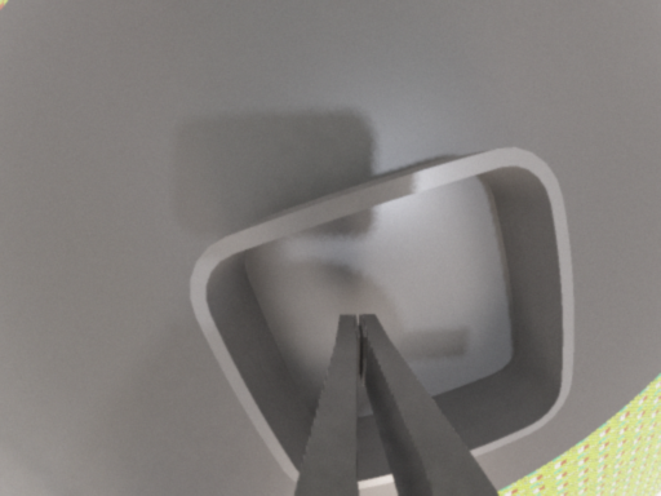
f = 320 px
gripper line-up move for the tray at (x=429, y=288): 3.1 cm to the right and 1.2 cm up.
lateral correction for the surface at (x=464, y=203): 4.4 cm to the right.
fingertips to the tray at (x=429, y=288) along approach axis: 1.8 cm.
